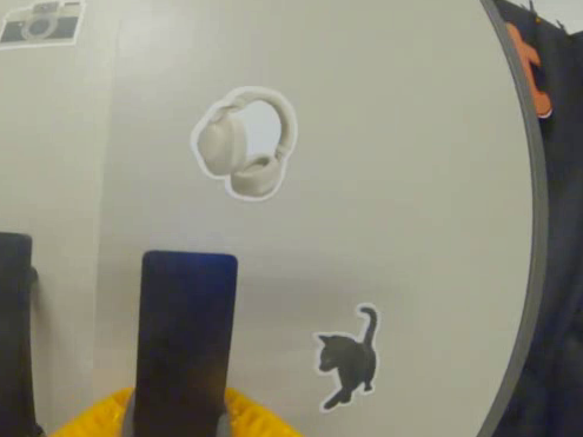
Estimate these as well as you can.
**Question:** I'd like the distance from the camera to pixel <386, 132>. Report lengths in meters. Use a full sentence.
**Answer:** The estimated depth of pixel <386, 132> from the camera is 0.180 meters.

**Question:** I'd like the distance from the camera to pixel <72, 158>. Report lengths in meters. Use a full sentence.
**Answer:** The estimated depth of pixel <72, 158> from the camera is 0.139 meters.

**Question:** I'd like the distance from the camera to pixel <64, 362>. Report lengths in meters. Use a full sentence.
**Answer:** The estimated depth of pixel <64, 362> from the camera is 0.132 meters.

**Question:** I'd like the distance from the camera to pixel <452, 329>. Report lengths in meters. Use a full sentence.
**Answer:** The estimated depth of pixel <452, 329> from the camera is 0.188 meters.

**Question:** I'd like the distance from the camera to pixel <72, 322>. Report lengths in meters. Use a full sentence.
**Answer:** The estimated depth of pixel <72, 322> from the camera is 0.135 meters.

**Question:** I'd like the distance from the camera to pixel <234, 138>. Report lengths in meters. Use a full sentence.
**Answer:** The estimated depth of pixel <234, 138> from the camera is 0.156 meters.

